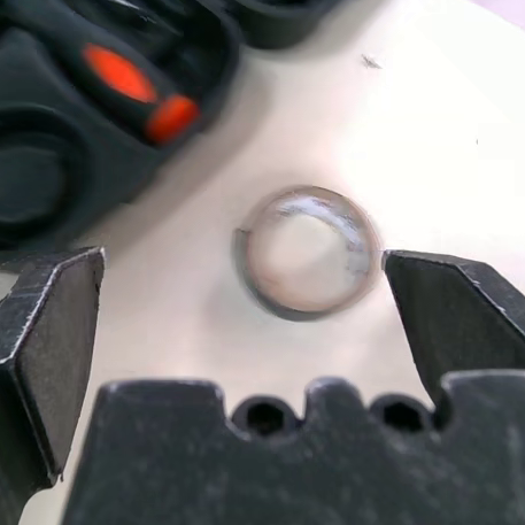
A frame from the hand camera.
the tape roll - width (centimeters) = 4.9
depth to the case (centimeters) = 15.5
